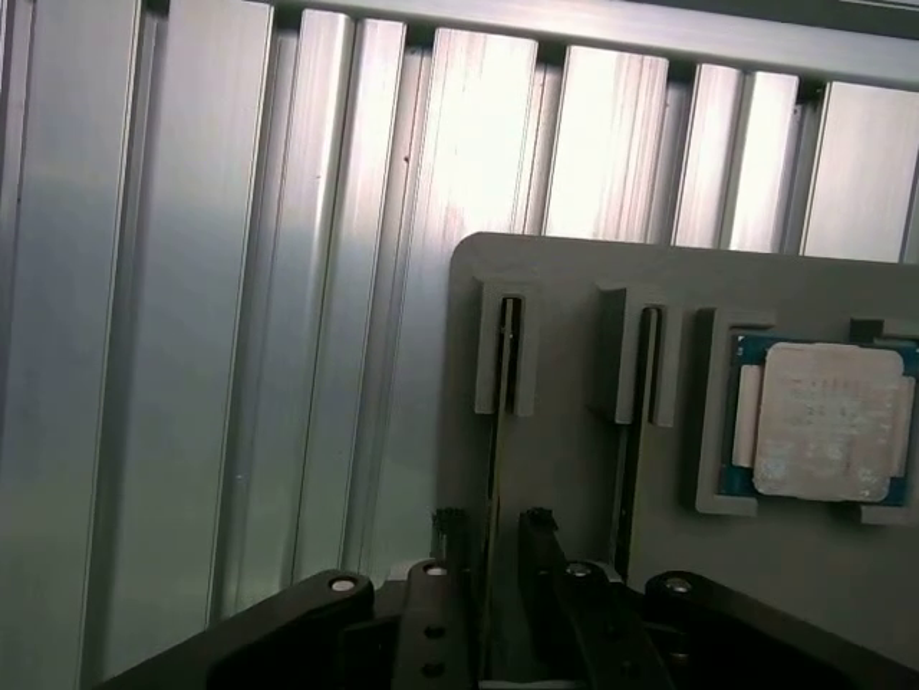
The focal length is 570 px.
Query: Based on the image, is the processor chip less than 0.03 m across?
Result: no
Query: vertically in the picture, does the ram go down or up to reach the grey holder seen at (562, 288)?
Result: up
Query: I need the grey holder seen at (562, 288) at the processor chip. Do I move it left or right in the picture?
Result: right
